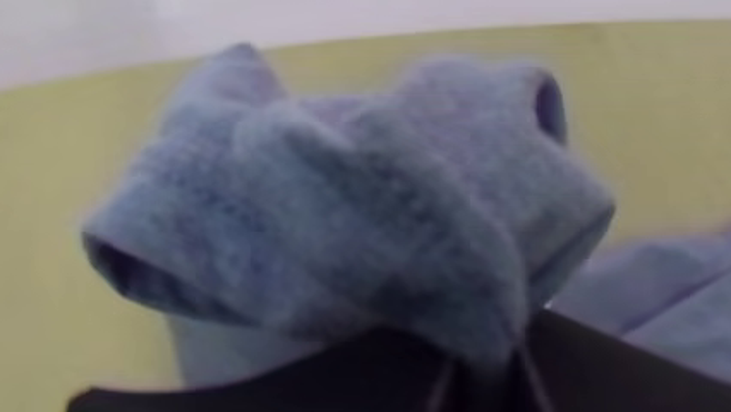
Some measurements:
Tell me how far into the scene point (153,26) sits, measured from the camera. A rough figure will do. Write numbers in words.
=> five hundred four millimetres
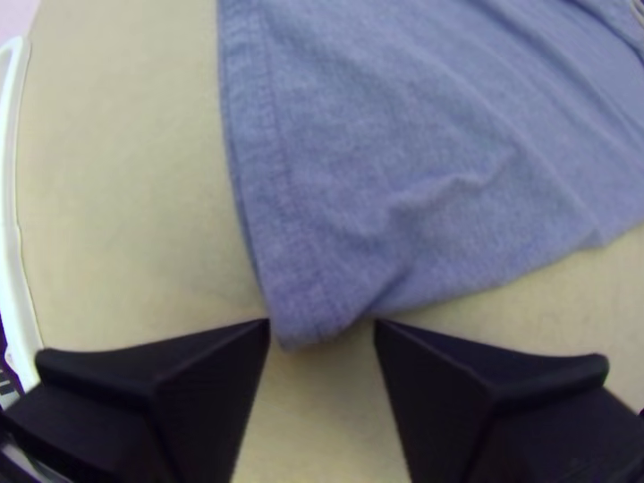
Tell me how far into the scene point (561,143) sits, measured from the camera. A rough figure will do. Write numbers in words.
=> one hundred fifty millimetres
